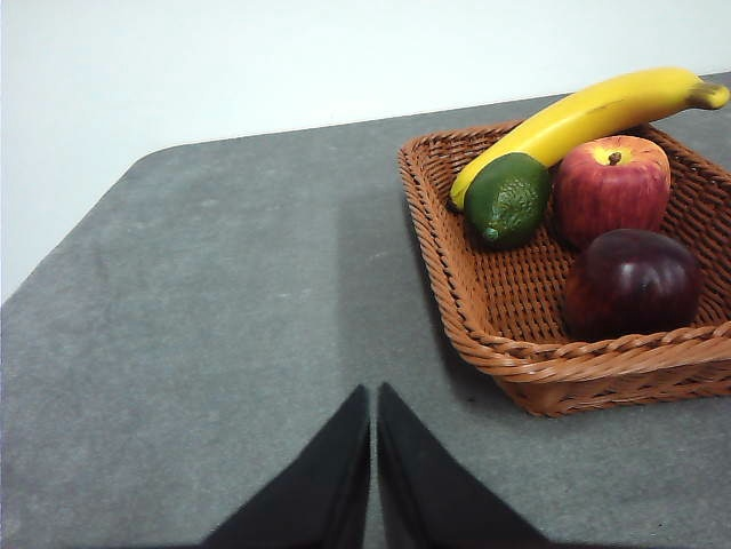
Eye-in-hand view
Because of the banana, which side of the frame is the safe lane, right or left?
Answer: left
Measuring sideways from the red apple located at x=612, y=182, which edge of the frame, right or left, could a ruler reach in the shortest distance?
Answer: right
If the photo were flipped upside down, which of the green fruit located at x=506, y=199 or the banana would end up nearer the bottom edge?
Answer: the banana
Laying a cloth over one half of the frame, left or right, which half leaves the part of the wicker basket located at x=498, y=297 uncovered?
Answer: left
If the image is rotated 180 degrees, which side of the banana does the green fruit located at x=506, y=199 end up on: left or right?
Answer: right
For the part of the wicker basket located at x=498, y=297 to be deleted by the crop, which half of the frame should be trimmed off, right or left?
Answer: right
